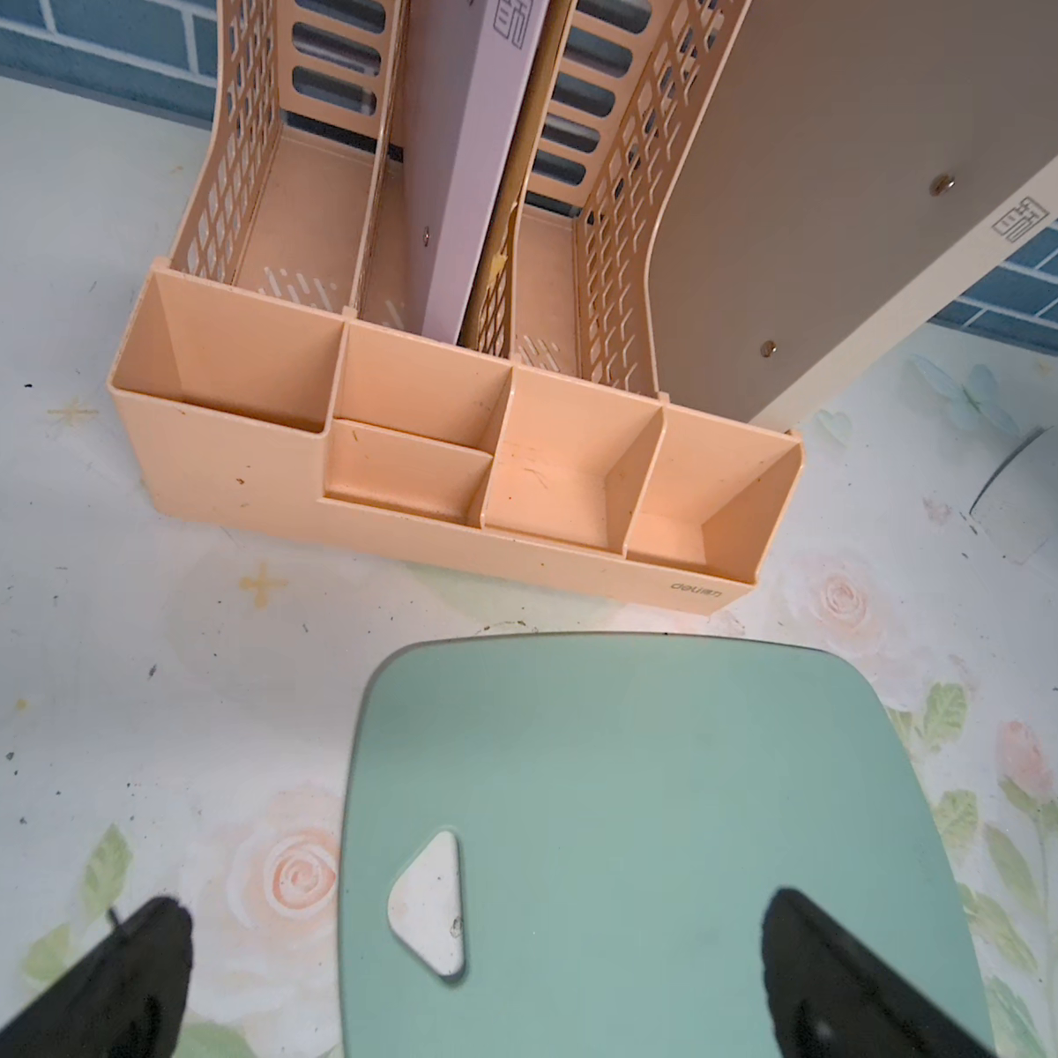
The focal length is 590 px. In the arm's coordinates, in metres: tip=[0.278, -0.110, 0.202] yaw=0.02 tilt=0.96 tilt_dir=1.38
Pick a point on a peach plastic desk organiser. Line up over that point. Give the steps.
Peach plastic desk organiser: at (595, 479)
Spot straight below the gripper: (347, 891)
Error right in the picture ≈ 0.120 m
Error up in the picture ≈ 0.199 m
Picture right, in the arm's axes = (cos(yaw), sin(yaw)) = (cos(0.02), sin(0.02)) = (1.000, 0.020)
Picture up, in the arm's axes = (-sin(yaw), cos(yaw)) = (-0.020, 1.000)
Move = error right × picture right + error up × picture up = 0.120 × (1.000, 0.020) + 0.199 × (-0.020, 1.000) = (0.116, 0.201) m
Goal = tip + move = (0.278, -0.110) + (0.116, 0.201) = (0.394, 0.091) m
Length of the move = √(0.116² + 0.201²) = 0.232 m
Already lined up (within 0.02 m)? 0.232 ≥ 0.02, so no
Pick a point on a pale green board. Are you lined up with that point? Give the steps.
Pale green board: at (648, 777)
Spot straight below the gripper: (347, 891)
Error right in the picture ≈ 0.155 m
Error up in the picture ≈ 0.050 m
Picture right, in the arm's axes = (cos(yaw), sin(yaw)) = (cos(0.02), sin(0.02)) = (1.000, 0.020)
Picture up, in the arm's axes = (-sin(yaw), cos(yaw)) = (-0.020, 1.000)
Move = error right × picture right + error up × picture up = 0.155 × (1.000, 0.020) + 0.050 × (-0.020, 1.000) = (0.154, 0.053) m
Goal = tip + move = (0.278, -0.110) + (0.154, 0.053) = (0.432, -0.057) m
Length of the move = √(0.154² + 0.053²) = 0.163 m
Lined up (within 0.02 m)? 0.163 ≥ 0.02, so no
